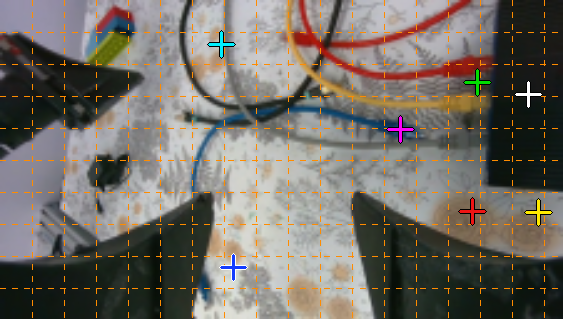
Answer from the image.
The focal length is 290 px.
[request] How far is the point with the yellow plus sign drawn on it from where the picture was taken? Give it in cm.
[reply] 20.5
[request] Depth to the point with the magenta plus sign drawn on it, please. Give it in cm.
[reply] 25.0
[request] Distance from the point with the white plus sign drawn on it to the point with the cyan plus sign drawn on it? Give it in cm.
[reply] 33.0
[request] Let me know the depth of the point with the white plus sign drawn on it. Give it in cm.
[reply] 19.0
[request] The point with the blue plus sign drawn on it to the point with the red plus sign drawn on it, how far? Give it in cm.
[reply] 26.8
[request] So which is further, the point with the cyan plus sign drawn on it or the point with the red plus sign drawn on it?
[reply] point with the cyan plus sign drawn on it
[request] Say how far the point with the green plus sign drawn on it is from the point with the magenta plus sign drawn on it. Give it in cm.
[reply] 6.7
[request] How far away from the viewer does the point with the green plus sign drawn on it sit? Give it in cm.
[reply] 22.7
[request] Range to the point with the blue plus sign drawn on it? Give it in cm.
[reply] 35.9
